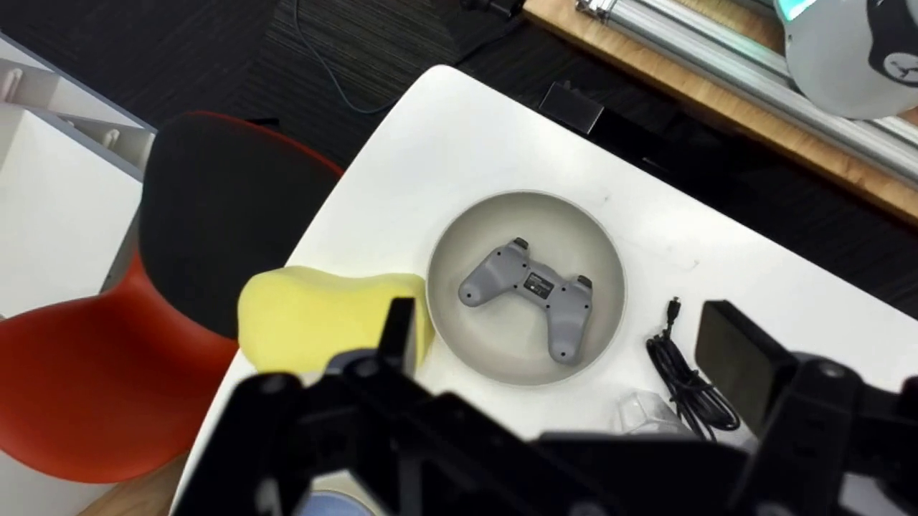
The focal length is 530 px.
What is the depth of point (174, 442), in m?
0.875
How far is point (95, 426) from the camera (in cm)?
85.1
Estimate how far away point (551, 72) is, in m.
1.353
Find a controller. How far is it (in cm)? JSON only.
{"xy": [508, 273], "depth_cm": 58.9}
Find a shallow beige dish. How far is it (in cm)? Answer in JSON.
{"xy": [495, 334], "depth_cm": 63.7}
